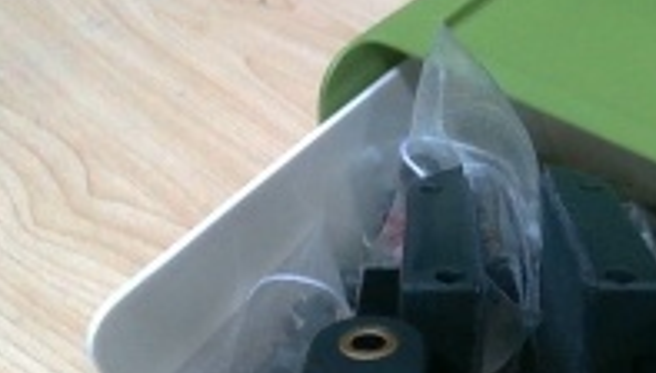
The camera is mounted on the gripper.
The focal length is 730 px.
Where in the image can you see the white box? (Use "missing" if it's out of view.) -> (228, 251)
